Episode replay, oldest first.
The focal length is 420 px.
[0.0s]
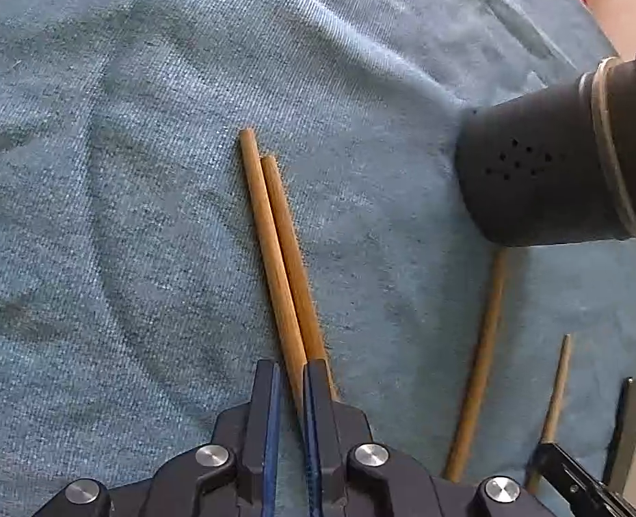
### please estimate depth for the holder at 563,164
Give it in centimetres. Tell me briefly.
Close to 14.4 cm.

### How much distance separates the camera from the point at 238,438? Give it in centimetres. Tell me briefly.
Depth: 8.6 cm.

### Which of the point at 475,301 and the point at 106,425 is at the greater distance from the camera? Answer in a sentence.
That would be the point at 475,301.

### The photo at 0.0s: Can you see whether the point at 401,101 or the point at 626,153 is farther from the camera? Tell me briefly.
The point at 401,101.

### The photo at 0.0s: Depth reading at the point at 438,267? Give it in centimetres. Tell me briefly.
About 18.1 cm.

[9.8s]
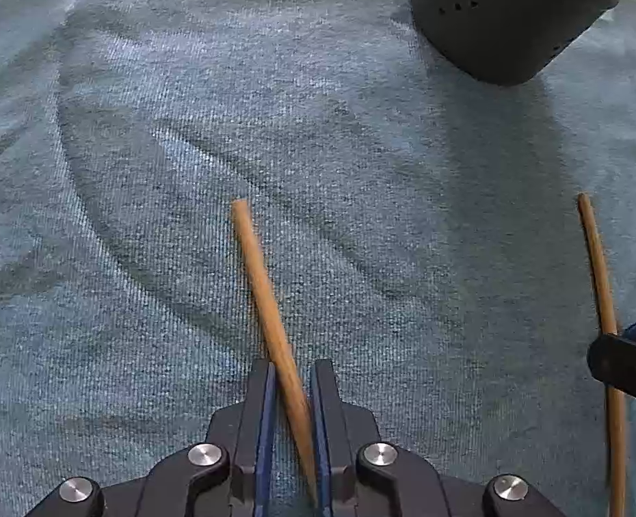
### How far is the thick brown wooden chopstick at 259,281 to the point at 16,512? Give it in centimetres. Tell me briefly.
11.9 cm or so.

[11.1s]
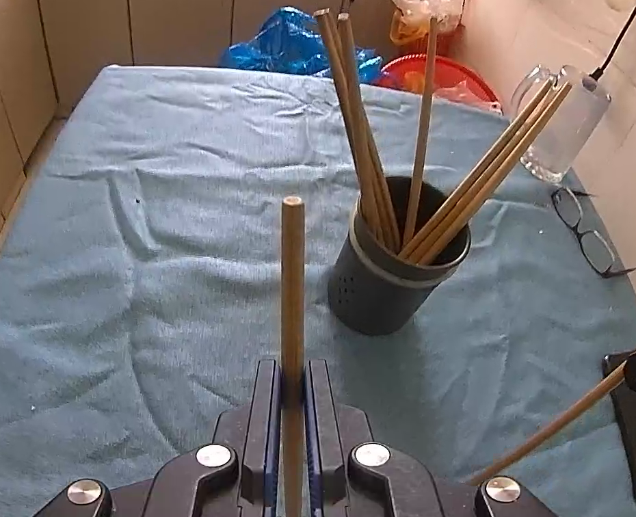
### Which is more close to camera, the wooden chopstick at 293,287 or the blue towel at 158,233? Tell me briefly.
The wooden chopstick, it seems.

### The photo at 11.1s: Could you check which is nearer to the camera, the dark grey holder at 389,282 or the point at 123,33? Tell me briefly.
the dark grey holder at 389,282

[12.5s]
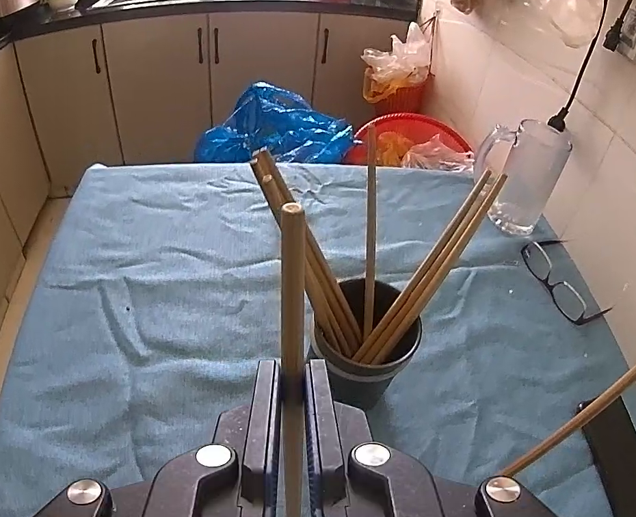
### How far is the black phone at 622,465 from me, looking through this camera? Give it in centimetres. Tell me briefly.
Somewhere near 31.5 cm.

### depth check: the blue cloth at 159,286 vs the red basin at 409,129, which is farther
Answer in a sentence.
My answer is the red basin.

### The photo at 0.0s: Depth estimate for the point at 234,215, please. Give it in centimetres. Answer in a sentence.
The point at 234,215 sits about 13.6 cm away.

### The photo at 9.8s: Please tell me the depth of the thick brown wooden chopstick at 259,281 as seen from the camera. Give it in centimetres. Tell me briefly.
Looks like 13.0 cm.

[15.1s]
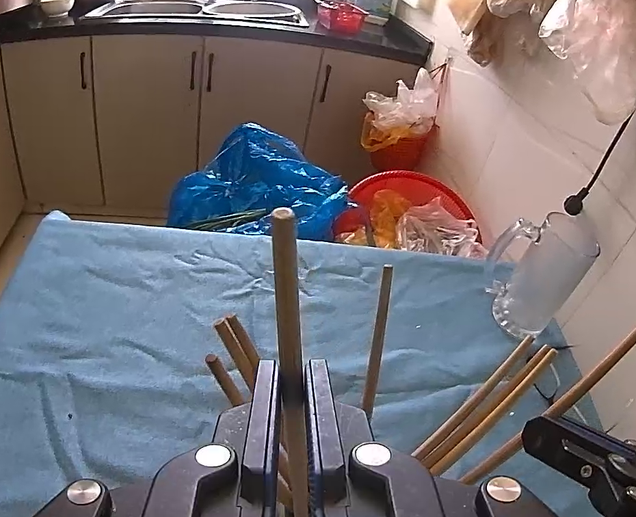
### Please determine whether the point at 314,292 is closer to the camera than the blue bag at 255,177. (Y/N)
Y

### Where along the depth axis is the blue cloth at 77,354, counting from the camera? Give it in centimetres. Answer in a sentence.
The camera is 34.3 cm from the blue cloth at 77,354.

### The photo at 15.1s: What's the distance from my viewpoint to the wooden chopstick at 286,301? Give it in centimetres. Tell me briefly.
Estimated at 10.7 cm.

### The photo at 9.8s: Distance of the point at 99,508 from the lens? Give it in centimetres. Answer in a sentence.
It's about 6.0 cm away.

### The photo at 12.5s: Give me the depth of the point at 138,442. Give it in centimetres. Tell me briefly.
Roughly 30.3 cm.

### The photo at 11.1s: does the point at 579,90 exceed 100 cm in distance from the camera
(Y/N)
N

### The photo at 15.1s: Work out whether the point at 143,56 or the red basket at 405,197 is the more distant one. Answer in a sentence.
The more distant is the point at 143,56.

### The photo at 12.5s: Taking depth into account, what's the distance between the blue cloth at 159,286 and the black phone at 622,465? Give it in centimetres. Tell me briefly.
Best guess: 53.3 cm.

